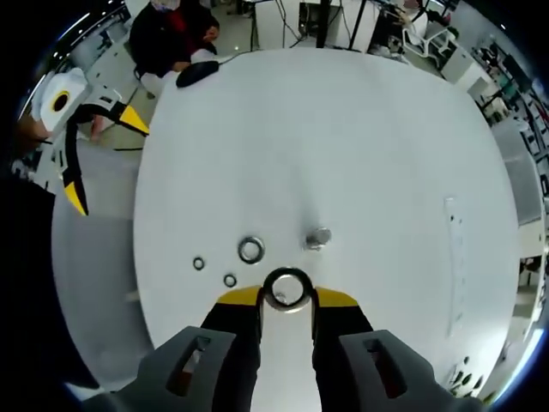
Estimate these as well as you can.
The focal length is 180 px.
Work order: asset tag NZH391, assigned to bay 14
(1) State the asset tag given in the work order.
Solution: NZH391
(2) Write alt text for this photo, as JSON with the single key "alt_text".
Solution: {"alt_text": "Fisheye view of a gripper holding a metal ring above a white table, with smaller rings and a metal piece nearby and a person seated at the far side."}
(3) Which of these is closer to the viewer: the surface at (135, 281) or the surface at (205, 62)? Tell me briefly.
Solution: It looks like the surface at (135, 281) is nearer.
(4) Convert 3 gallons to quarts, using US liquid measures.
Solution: 12 quarts
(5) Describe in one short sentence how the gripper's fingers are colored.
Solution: The gripper's fingers are black and gray with yellow patches near the tips.
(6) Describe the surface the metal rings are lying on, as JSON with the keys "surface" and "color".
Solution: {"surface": "tabletop", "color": "white"}
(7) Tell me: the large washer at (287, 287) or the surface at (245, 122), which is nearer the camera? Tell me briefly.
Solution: The large washer at (287, 287) is in front.
